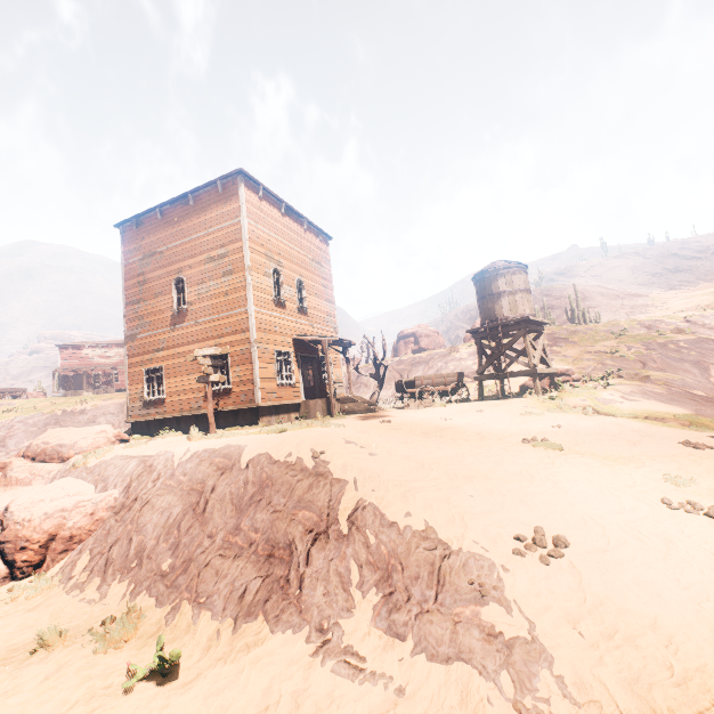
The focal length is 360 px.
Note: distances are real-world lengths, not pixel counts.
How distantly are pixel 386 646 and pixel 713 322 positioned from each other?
3868cm

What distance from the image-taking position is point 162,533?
732 cm

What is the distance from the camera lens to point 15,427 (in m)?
31.8

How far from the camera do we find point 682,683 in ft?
9.87

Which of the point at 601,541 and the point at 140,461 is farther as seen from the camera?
the point at 140,461

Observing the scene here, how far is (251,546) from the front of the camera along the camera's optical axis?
6121 millimetres

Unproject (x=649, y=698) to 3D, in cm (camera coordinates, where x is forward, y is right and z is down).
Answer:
(294, 234, 274)

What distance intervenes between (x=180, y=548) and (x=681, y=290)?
82609 millimetres

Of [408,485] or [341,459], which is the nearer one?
[408,485]

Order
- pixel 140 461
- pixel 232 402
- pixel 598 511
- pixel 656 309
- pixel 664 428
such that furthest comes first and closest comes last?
pixel 656 309 → pixel 232 402 → pixel 664 428 → pixel 140 461 → pixel 598 511

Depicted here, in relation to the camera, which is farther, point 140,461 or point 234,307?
point 234,307

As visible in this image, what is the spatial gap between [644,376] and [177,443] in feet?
71.1

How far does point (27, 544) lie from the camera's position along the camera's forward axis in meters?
7.84

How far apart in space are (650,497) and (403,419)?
8.27 metres

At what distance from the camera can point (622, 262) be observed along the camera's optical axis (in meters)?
74.4

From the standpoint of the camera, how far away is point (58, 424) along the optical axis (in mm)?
32648

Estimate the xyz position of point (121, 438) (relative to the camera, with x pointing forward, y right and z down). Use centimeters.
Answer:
(1422, -917, 317)

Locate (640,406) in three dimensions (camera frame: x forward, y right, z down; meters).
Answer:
(14.11, 10.94, 1.92)

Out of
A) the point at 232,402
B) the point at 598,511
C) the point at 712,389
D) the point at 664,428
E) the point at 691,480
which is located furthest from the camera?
the point at 712,389

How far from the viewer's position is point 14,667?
499cm

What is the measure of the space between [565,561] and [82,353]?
58.5m

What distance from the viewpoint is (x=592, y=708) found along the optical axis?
3.02 m

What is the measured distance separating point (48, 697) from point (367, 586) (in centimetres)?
395
